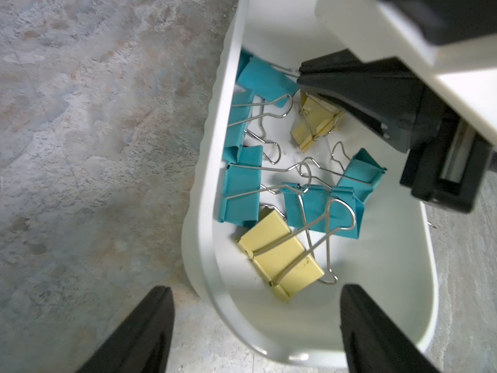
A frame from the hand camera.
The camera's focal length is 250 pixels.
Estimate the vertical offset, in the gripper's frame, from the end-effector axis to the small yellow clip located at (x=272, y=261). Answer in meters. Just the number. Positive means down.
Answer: 0.045
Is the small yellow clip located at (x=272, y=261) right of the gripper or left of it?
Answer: right
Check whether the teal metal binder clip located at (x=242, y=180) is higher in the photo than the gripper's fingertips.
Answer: yes
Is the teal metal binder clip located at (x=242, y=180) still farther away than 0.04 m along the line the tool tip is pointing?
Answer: yes
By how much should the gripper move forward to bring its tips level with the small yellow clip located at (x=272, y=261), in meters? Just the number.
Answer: 0.056
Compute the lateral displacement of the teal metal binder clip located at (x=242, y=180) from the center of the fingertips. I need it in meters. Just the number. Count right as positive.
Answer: -0.010
